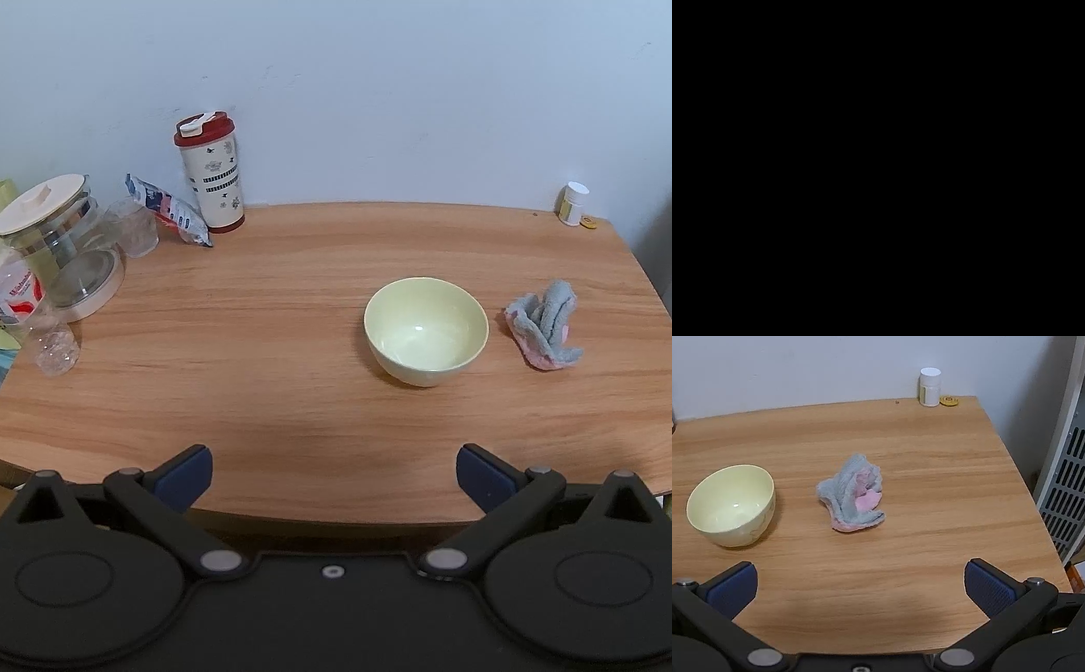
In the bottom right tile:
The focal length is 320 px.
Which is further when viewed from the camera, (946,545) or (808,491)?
(808,491)

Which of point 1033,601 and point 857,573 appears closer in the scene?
point 1033,601

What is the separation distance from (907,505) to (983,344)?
375 mm

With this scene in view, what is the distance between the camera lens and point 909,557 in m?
0.389

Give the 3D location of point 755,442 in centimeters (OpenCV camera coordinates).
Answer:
(-22.8, -11.3, 56.7)

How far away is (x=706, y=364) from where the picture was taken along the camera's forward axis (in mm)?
549

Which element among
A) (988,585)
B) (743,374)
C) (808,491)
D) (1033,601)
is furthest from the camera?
(743,374)

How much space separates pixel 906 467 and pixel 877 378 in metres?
0.225

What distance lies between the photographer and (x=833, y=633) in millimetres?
322

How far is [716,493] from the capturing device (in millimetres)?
395

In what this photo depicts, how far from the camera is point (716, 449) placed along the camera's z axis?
0.556m

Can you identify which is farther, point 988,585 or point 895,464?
point 895,464

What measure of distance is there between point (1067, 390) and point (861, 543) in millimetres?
451

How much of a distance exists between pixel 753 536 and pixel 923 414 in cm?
39.1

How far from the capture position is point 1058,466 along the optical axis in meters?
0.528

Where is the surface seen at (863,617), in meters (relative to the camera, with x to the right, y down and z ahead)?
(-0.015, 0.122, 0.335)

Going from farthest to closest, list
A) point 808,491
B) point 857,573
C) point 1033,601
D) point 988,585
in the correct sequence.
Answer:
point 808,491 > point 857,573 > point 988,585 > point 1033,601

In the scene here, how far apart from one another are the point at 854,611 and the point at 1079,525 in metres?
0.513

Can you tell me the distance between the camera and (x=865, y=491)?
1.376ft

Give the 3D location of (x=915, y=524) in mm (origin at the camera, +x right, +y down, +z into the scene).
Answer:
(48, 26, 425)

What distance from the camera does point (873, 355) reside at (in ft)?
1.895

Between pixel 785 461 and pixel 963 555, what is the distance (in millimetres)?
321

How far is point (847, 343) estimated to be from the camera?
1.821ft
